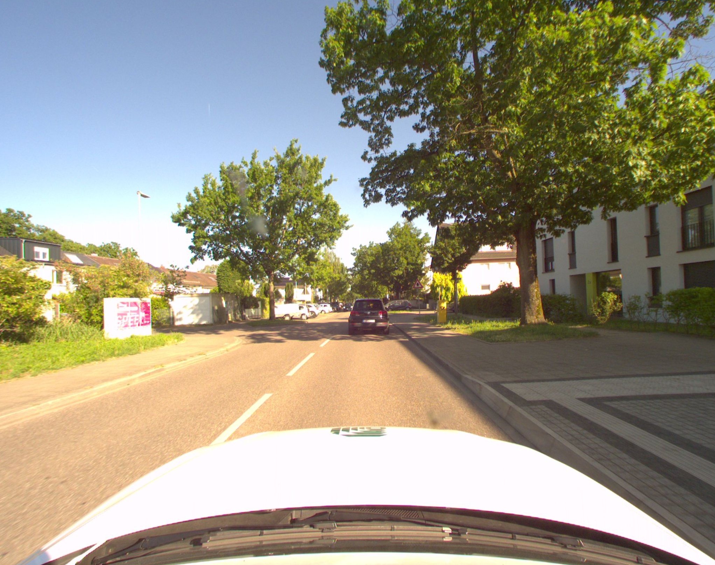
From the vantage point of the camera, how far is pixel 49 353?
8.79 meters

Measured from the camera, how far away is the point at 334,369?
7.36 metres

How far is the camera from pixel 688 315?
9514 mm

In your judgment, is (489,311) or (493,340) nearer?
(493,340)

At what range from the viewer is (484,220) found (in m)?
13.2

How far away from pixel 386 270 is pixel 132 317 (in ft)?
146

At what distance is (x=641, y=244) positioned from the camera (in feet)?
54.2

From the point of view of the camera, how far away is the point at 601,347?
7.95 metres

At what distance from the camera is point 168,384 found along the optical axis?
637cm

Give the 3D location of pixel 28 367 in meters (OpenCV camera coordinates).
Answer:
(-7.38, 1.87, 7.45)

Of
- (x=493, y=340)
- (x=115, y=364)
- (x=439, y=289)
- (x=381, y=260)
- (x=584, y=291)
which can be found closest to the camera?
(x=115, y=364)

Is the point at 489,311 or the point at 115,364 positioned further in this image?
the point at 489,311

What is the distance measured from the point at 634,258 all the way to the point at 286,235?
21.2 meters

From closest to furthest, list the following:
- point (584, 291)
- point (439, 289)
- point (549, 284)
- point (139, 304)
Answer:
point (139, 304) → point (584, 291) → point (549, 284) → point (439, 289)

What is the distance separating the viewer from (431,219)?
1494 cm

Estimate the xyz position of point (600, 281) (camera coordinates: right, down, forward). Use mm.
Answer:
(13957, -53, 19705)

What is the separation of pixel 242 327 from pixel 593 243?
22.6 meters

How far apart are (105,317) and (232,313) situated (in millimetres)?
16747

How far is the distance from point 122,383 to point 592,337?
37.9ft

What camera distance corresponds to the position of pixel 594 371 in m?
5.67

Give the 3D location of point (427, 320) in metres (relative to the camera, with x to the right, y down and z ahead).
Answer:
(4.49, 2.44, 21.79)

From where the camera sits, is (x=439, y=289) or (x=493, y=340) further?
(x=439, y=289)

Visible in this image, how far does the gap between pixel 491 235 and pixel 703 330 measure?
252 inches
